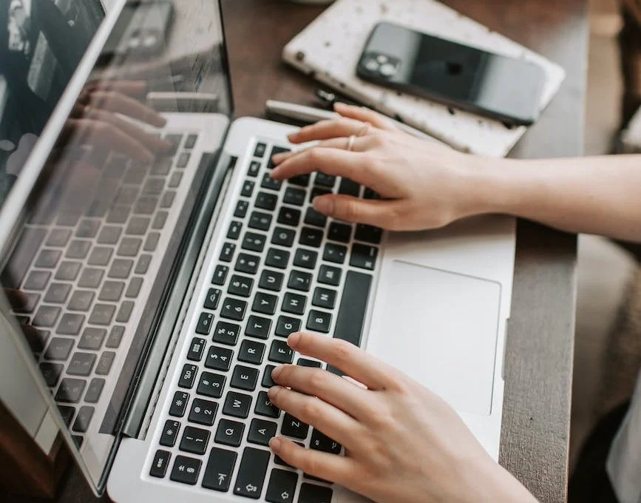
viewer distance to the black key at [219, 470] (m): 0.562
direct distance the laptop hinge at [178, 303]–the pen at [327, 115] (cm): 19.8
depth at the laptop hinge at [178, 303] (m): 0.618
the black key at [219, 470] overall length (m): 0.025
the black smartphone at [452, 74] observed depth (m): 0.731
